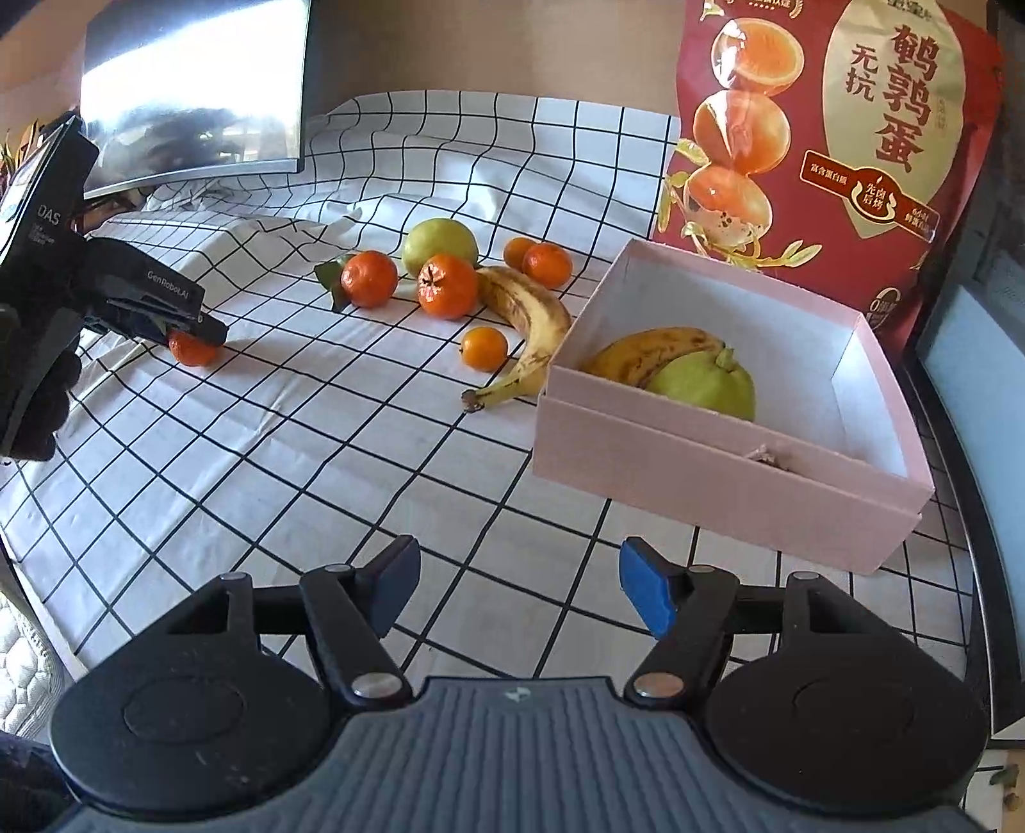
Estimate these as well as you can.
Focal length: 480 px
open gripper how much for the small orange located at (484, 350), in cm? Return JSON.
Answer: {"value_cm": 3.0}
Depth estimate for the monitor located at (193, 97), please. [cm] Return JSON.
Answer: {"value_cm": 40.2}
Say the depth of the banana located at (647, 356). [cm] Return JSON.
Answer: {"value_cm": 27.1}
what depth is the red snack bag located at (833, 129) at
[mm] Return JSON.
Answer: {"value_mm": 236}
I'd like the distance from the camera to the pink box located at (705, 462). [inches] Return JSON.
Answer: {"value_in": 7.8}
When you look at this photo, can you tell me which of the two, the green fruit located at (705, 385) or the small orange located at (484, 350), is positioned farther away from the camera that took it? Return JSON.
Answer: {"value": "small orange"}
